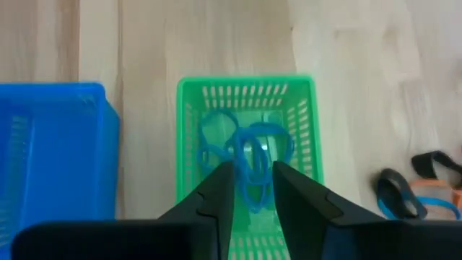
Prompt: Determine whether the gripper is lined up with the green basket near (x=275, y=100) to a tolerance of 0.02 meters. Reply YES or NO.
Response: NO.

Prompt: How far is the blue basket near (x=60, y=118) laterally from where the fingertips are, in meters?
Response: 0.187 meters left.

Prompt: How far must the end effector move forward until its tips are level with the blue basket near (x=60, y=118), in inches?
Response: 5.1 inches.

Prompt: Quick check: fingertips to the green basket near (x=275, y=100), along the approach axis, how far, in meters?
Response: 0.124 meters.

